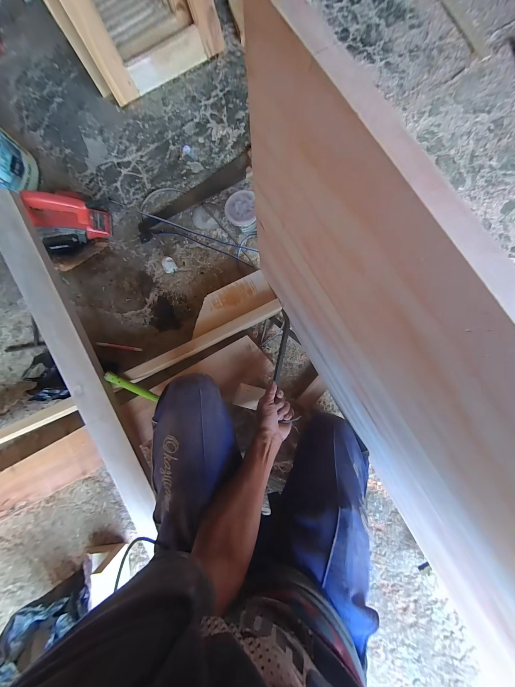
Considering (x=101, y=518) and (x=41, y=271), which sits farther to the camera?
(x=101, y=518)

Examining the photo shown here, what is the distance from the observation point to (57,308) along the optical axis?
0.555 metres

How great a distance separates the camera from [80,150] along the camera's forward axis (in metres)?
0.773

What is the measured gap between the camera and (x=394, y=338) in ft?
0.760

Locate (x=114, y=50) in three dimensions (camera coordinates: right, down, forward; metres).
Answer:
(-0.421, -0.864, 0.687)

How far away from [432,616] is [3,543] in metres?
1.179

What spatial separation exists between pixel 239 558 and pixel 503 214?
1.062 metres

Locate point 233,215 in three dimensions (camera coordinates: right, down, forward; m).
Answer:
(-0.063, -0.336, 0.613)

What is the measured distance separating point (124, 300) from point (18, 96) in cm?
85.8

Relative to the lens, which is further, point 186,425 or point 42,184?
point 42,184

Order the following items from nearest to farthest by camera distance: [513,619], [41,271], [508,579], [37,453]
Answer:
[508,579] → [513,619] → [41,271] → [37,453]

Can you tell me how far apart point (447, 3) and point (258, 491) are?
148.7 cm

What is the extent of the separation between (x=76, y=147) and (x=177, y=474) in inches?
41.79

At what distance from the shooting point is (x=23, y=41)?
32.83 inches

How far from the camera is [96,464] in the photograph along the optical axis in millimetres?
620

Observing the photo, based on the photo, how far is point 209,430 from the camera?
1.426ft

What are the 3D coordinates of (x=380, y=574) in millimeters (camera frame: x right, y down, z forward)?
(320, 599, 605)

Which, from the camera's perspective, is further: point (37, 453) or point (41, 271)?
point (37, 453)

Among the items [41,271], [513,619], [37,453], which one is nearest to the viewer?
[513,619]

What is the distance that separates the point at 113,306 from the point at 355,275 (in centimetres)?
72.0

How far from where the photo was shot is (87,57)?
68.3cm

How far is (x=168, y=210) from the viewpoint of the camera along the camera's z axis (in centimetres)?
72.8

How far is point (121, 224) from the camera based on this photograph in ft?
2.425
